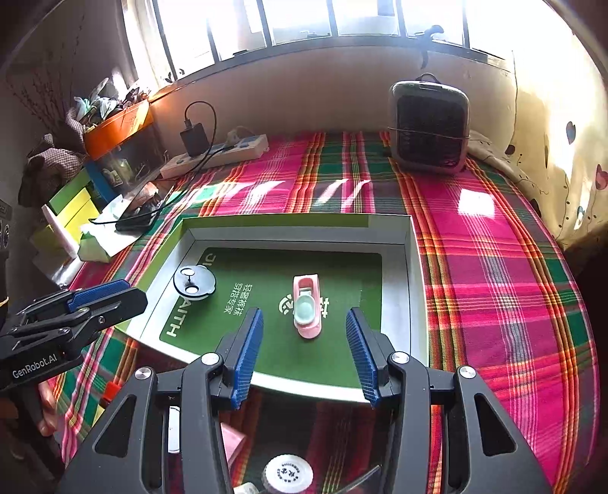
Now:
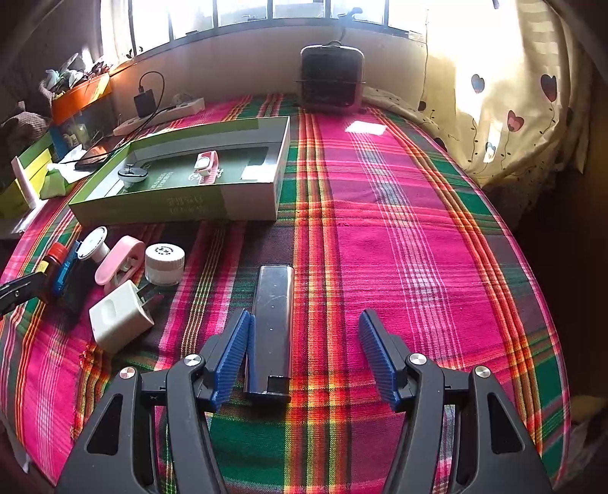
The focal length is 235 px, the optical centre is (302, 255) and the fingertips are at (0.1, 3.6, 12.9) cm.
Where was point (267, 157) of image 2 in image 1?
[384, 279]
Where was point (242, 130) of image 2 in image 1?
[345, 227]
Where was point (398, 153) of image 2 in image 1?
[518, 256]
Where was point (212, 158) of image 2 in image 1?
[316, 295]
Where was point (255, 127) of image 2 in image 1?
[364, 224]
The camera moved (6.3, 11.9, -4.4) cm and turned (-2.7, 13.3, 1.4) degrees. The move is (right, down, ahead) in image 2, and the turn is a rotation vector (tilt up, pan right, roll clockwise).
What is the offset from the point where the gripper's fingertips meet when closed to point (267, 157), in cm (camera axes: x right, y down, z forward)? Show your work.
Match in image 1: (384, 279)
Lens distortion: too large to triangulate
Estimated depth ≈ 24.2 cm
Right of the camera ≈ -3.9 cm
Down from the camera ≈ -10.8 cm
Offset = (right, down, depth) - fingertips = (-3.9, -10.8, 24.2) - (0.1, 3.6, 12.9) = (-4.0, -14.4, 11.3) cm
Would closing now pinch that exact spot? no
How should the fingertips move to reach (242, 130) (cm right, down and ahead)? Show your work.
Match in image 1: (345, 227)
Lens distortion: too large to triangulate
Estimated depth ≈ 25.2 cm
Right of the camera ≈ -7.4 cm
Down from the camera ≈ -15.2 cm
Offset = (right, down, depth) - fingertips = (-7.4, -15.2, 25.2) - (0.1, 3.6, 12.9) = (-7.5, -18.8, 12.3) cm
Would closing now pinch that exact spot? no
